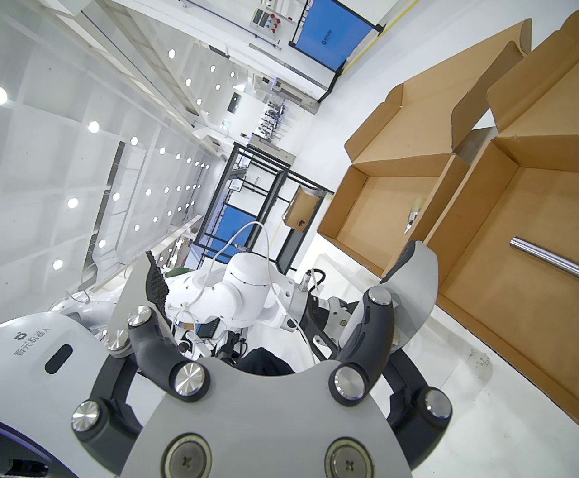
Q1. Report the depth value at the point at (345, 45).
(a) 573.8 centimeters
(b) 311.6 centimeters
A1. (b)

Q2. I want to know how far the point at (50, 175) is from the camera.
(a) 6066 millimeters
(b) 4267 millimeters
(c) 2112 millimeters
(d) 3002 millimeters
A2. (d)

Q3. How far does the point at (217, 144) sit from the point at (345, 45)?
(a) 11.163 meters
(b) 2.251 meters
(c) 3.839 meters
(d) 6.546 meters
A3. (c)

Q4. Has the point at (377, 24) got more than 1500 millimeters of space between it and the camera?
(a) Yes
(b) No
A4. (a)

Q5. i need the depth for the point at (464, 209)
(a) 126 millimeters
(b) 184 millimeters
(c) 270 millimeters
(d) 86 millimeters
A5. (c)

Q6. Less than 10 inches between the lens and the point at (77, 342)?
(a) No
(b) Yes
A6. (a)

